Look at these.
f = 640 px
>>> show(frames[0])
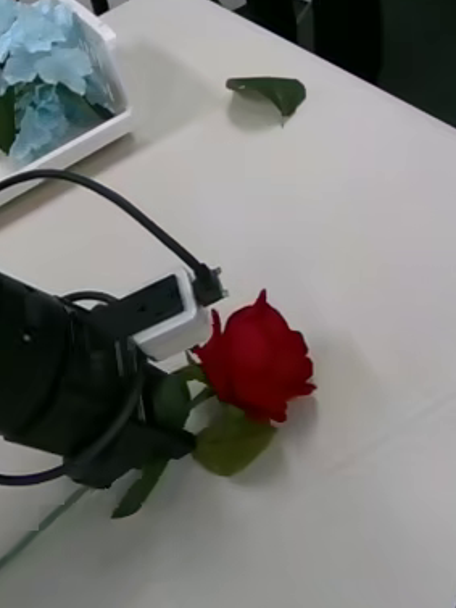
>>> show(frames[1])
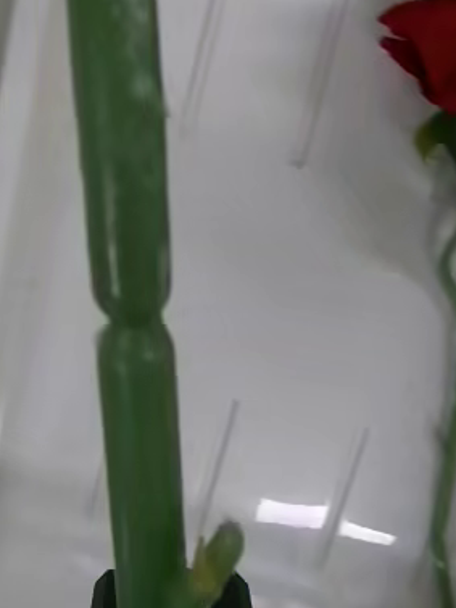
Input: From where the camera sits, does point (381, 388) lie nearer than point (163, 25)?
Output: no
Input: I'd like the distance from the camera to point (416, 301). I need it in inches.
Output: 11.0 inches
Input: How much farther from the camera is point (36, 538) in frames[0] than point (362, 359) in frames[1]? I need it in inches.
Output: 5.7 inches
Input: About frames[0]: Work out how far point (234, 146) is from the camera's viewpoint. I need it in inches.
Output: 26.2 inches
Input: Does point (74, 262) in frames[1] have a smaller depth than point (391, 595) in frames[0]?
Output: yes
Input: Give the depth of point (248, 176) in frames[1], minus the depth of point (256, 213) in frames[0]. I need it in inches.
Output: -12.8 inches
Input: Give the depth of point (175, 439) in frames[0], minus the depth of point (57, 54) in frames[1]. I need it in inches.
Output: 6.6 inches
